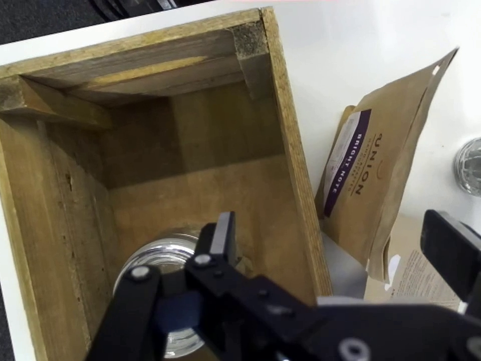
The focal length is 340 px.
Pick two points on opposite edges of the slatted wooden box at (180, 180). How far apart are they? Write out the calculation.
Actual span ≈ 21.6 cm
Edges: (6, 219), (302, 153)
Span in pixels = √((302 - 6)² + (219 - 153)²) = 303 px
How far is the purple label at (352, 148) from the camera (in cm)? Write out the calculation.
Actual span ≈ 9.4 cm
Edges: (325, 215), (369, 109)
Span in pixels = √((369 - 325)² + (215 - 109)²) = 115 px
Distance from the camera = focal length × actual span / span in pixels = 340 × 9.4 / 115 = 27.8 cm
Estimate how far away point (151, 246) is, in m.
0.28
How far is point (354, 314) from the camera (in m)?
0.08
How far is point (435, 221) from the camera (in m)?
0.15
